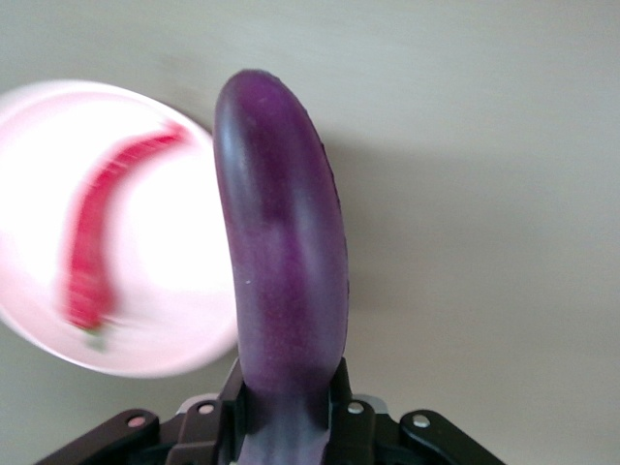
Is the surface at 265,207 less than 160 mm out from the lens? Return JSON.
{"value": true}
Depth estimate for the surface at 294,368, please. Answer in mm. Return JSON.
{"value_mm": 116}
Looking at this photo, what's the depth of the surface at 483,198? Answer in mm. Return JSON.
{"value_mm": 252}
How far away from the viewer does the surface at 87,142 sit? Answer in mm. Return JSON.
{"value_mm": 242}
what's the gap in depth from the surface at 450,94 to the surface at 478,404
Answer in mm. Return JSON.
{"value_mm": 80}
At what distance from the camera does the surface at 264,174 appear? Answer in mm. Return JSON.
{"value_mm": 95}
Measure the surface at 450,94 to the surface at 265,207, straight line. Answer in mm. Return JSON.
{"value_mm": 183}
